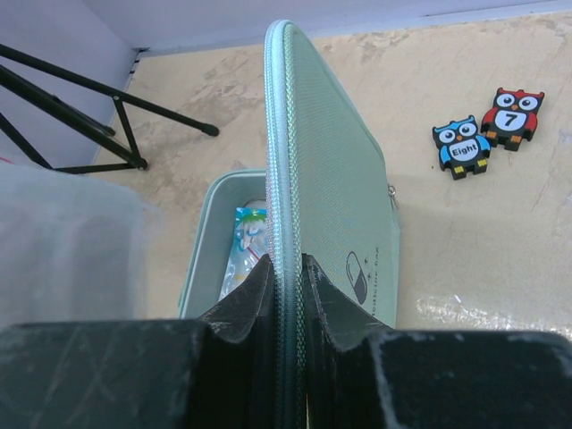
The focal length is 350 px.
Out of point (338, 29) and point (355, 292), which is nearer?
point (355, 292)

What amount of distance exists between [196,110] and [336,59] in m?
0.26

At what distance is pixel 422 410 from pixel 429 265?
38.8 cm

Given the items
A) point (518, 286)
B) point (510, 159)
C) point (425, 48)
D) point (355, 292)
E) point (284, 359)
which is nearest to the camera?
point (284, 359)

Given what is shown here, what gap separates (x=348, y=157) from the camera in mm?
202

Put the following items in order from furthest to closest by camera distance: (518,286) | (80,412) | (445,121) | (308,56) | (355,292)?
(445,121)
(518,286)
(355,292)
(308,56)
(80,412)

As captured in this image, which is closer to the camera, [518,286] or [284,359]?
[284,359]

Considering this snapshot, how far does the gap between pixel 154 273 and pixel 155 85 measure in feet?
1.29

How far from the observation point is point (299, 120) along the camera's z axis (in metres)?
0.15

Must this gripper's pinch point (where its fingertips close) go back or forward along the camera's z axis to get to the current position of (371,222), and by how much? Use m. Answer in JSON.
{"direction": "forward", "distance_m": 0.087}

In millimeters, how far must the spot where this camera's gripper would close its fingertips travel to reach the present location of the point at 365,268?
79

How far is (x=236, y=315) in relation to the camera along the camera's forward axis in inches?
3.24

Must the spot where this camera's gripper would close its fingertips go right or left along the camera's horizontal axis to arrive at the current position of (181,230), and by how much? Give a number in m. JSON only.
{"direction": "left", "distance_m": 0.171}

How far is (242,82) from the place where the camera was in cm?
60.7

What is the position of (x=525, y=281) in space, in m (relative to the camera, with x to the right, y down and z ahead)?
(0.233, 0.062, 0.348)

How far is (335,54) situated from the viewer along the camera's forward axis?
1.794 feet

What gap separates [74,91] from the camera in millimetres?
704

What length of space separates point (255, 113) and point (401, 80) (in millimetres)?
229

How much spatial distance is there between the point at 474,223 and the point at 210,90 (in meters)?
0.49

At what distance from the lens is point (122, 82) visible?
2.601ft

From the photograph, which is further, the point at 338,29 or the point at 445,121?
the point at 338,29

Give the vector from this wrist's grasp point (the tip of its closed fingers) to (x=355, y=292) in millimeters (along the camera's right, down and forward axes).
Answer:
(36, 22, 45)

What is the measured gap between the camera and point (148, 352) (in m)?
0.03

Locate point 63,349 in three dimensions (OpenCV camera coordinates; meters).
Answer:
(-0.021, 0.012, 0.032)

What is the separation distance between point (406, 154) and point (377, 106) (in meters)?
0.09

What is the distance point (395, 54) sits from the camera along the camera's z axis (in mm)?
503

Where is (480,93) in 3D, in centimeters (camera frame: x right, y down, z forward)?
(23.3, -15.8, 43.3)
